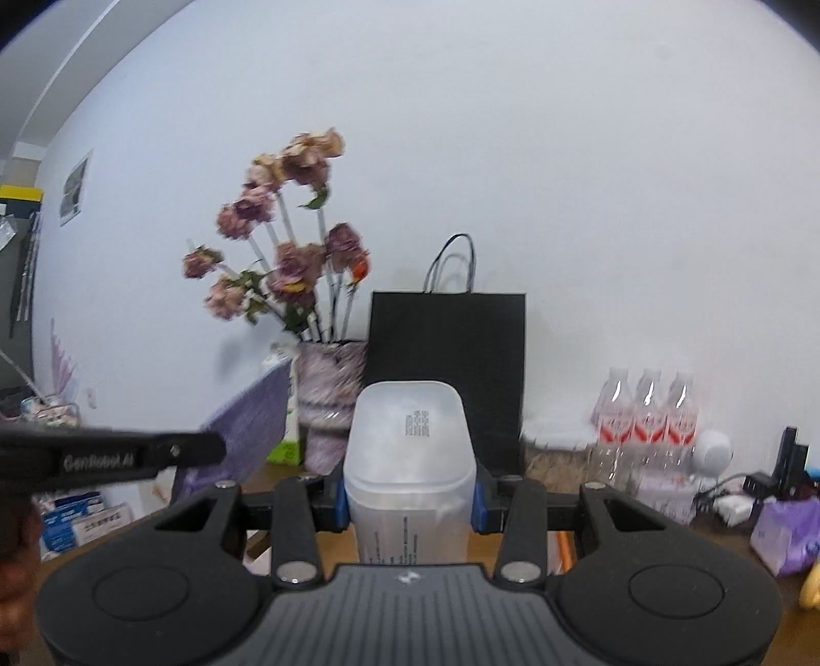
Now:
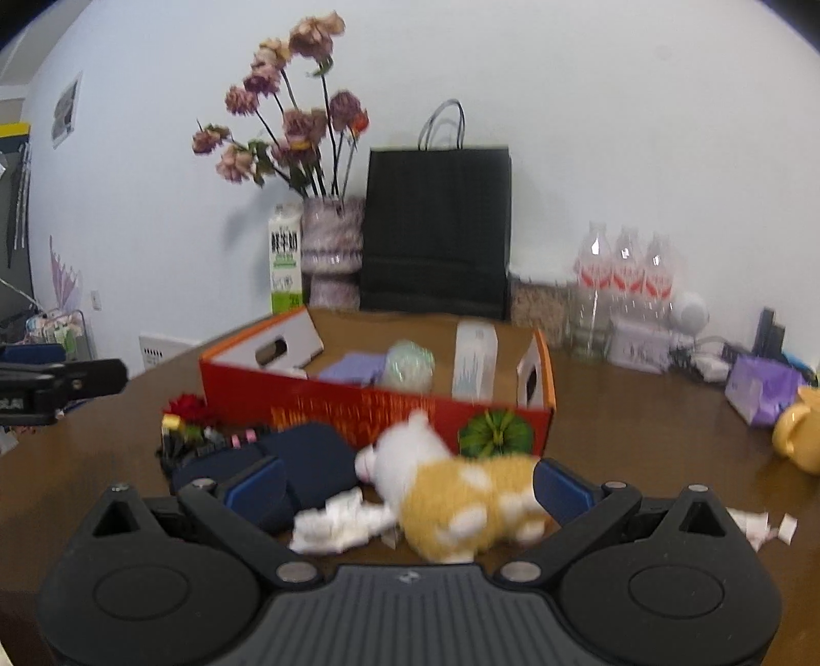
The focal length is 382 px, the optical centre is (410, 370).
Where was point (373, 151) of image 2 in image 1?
[375, 293]
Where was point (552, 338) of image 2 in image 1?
hidden
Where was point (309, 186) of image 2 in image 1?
[305, 330]
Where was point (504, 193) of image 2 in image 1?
[519, 349]
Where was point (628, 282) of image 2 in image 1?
[650, 431]
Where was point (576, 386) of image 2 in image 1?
hidden
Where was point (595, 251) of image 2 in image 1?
[615, 400]
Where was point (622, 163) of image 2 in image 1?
[643, 296]
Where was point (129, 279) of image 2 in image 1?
[124, 387]
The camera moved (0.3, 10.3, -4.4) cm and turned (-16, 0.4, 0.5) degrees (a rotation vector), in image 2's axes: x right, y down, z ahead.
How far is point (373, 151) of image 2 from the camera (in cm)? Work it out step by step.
Match in image 1: (375, 293)
Lens distortion: too large to triangulate
Estimated depth ~ 59.5 cm
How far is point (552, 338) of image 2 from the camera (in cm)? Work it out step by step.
Match in image 1: hidden, so can't triangulate
Estimated depth ~ 61.1 cm
